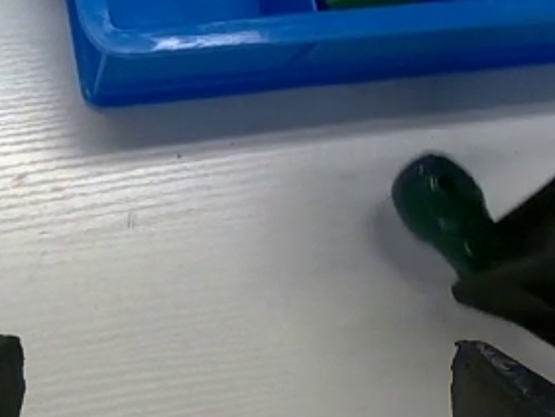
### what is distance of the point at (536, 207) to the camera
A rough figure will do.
30 cm

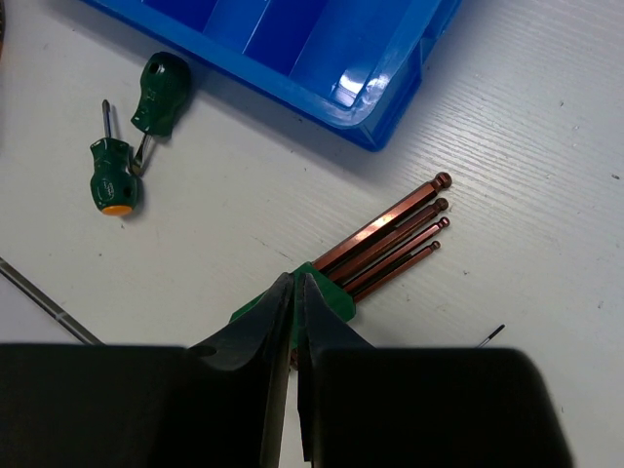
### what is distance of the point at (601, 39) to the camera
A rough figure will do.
22 cm

